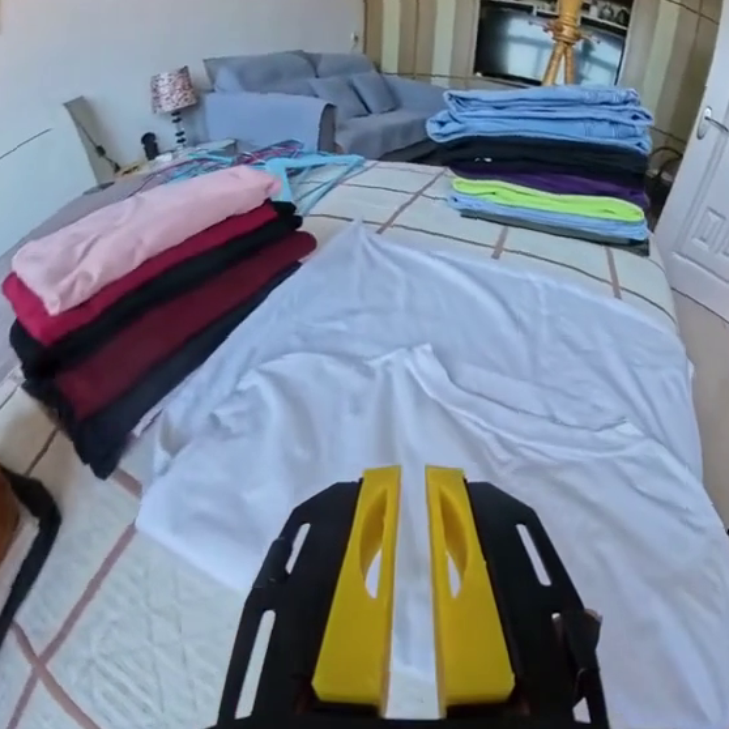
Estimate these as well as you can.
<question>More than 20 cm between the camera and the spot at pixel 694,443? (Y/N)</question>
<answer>Y</answer>
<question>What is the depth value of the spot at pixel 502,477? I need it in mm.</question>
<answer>260</answer>
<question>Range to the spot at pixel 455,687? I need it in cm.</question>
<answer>4.6</answer>
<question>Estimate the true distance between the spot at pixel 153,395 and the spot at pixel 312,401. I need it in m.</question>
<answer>0.157</answer>
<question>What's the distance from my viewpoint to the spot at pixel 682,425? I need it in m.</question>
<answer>0.307</answer>
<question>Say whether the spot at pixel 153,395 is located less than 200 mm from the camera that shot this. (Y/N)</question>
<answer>N</answer>
